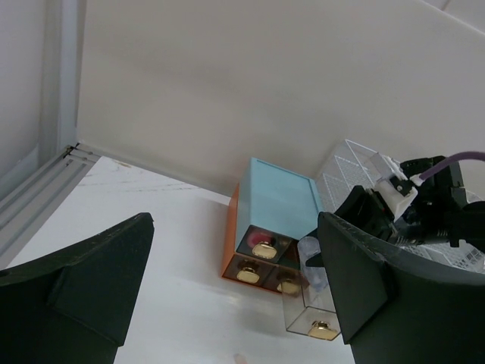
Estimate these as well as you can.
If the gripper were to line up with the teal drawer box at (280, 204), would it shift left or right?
Right
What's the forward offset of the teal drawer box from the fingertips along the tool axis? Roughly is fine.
25 cm
